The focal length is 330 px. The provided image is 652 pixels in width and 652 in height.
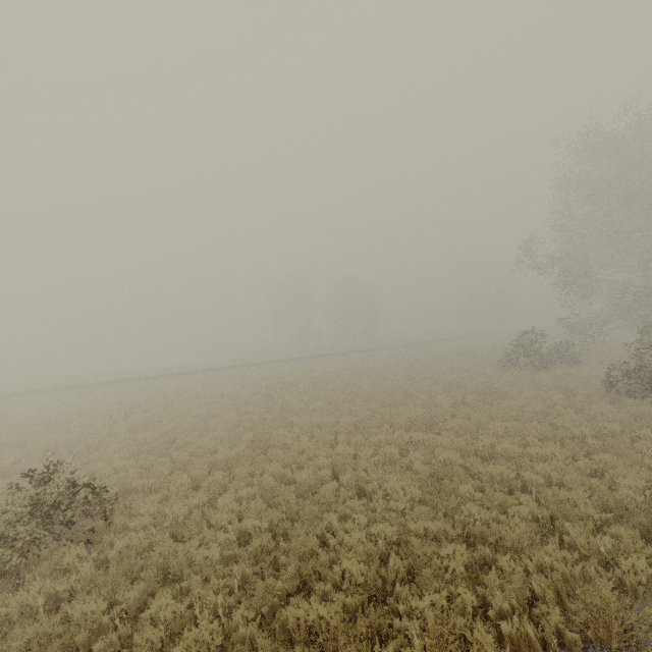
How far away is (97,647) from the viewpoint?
4980mm

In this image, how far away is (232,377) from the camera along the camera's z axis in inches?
1216

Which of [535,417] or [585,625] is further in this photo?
[535,417]

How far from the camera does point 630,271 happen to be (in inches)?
1021

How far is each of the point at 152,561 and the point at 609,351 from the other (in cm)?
3316

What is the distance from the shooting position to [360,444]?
11.8 metres

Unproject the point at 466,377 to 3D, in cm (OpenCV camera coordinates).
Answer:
(953, 350, 2217)

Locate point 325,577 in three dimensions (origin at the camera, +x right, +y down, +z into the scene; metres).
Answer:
(-0.01, 4.57, 5.94)

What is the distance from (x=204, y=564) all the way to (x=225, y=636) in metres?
1.43

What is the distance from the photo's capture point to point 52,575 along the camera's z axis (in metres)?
6.47

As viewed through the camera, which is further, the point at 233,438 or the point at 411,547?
the point at 233,438

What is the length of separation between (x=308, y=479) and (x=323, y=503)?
127cm

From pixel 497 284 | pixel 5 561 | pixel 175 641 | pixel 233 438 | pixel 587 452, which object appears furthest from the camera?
pixel 497 284

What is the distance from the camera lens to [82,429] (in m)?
15.5

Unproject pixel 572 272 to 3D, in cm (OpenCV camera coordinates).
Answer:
(2064, -449, 2734)

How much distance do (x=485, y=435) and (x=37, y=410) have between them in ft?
86.7

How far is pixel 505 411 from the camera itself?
1359cm

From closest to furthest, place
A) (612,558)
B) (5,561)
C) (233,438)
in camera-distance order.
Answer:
(612,558) → (5,561) → (233,438)

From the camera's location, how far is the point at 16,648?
16.4ft

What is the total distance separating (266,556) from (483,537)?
441cm

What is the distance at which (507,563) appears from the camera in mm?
5922
